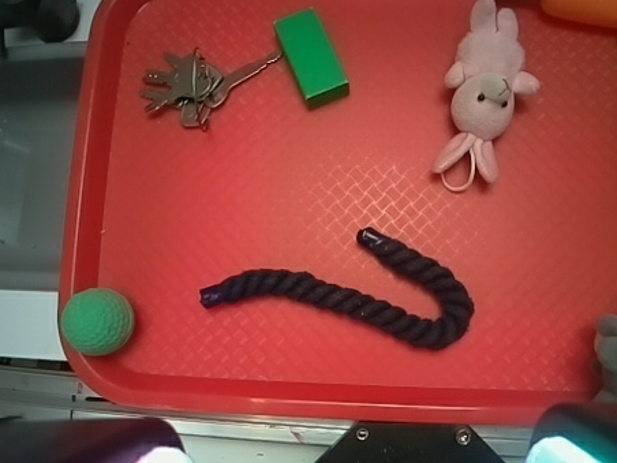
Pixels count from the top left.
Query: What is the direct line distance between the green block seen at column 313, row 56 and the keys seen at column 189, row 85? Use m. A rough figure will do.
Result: 0.09
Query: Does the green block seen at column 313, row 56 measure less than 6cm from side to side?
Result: Yes
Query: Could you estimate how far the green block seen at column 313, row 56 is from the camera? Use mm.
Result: 283
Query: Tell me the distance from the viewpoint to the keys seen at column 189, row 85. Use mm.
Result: 294
